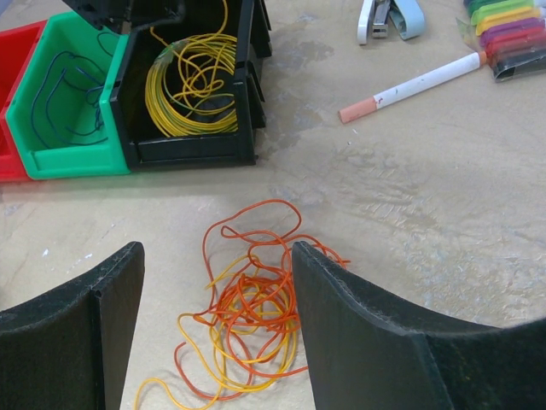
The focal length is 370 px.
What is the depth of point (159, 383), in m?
0.279
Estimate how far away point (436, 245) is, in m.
0.257
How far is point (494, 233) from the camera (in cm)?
24.8
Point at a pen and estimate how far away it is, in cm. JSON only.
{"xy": [471, 61], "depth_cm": 29.8}
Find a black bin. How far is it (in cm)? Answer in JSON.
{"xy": [152, 149], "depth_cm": 32.9}
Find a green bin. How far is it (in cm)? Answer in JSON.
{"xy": [61, 127], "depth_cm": 40.8}
